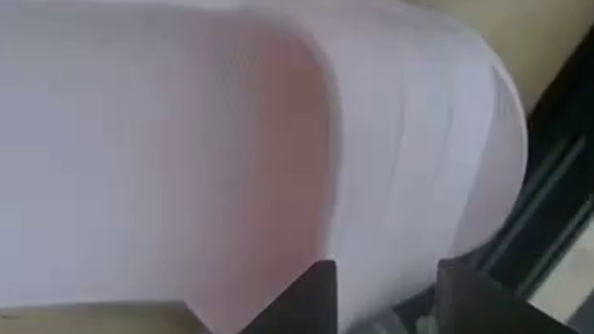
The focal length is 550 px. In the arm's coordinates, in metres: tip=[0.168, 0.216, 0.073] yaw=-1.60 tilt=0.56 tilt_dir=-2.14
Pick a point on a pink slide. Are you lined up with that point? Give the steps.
Pink slide: pixel (100, 137)
Spot straight below the gripper: (264, 118)
Gap right in the image ≈ -0.044 m
Gap up in the image ≈ 0.003 m
Image right, in the arm's axes = (cos(yaw), sin(yaw)) = (cos(-1.60), sin(-1.60)) = (-0.029, -1.000)
Image up, in the arm's axes = (-sin(yaw), cos(yaw)) = (1.000, -0.029)
Move = gap right × image right + gap up × image up = -0.044 × (-0.029, -1.000) + 0.003 × (1.000, -0.029) = (0.004, 0.044) m
Goal = tip + move = (0.168, 0.216) + (0.004, 0.044) = (0.172, 0.260) m
Distance to move = √(0.004² + 0.044²) = 0.044 m
Lined up (within 0.02 m)? 0.044 ≥ 0.02, so no
